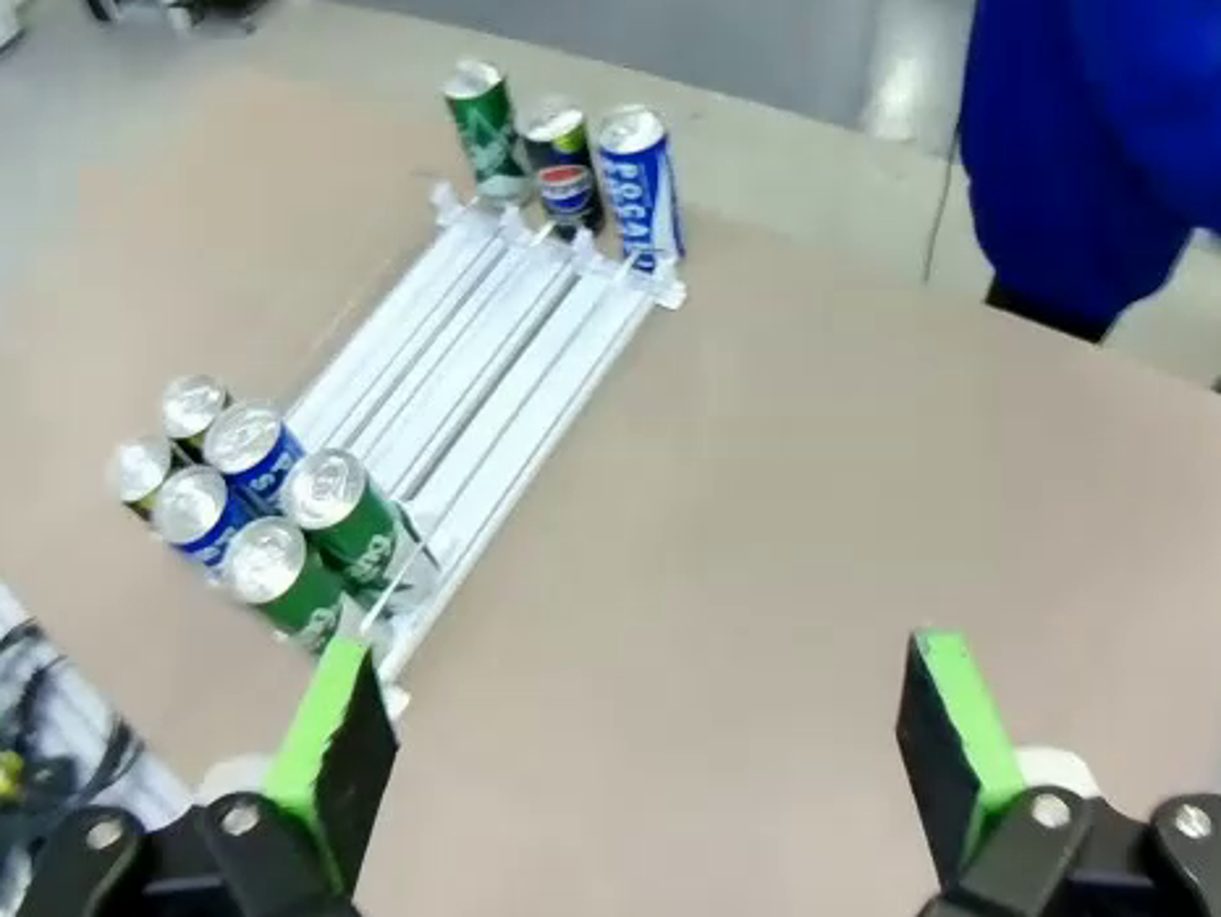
On the image's horizontal axis, does the blue Pocari Sweat can near (632, 142) fall left or right of the near-end green can near (365, 535)?
[A] right
[B] left
A

Does the blue Pocari Sweat can near (632, 142) measure less than 3.5 cm in width?
[A] No
[B] Yes
A

Considering only the vertical axis of the image, is the blue Pocari Sweat can near (632, 142) down or up from the near-end green can near (365, 535)?
[A] down
[B] up
B

